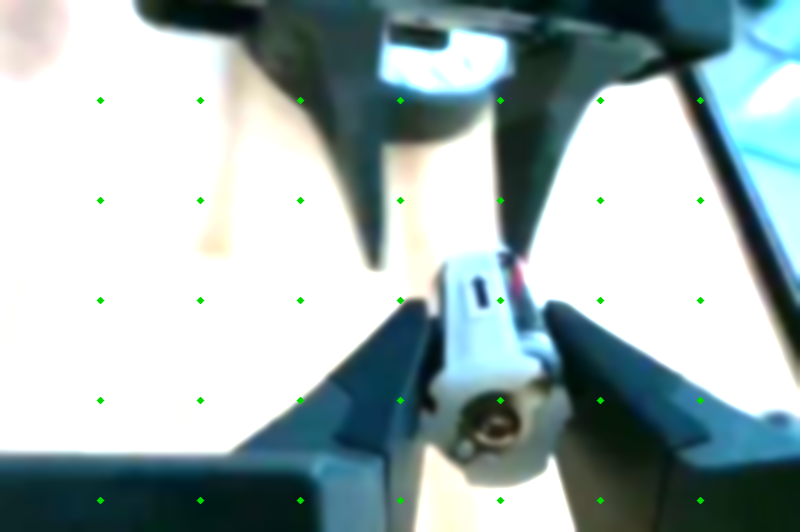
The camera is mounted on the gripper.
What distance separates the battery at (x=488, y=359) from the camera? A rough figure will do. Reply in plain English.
Maybe 3in.

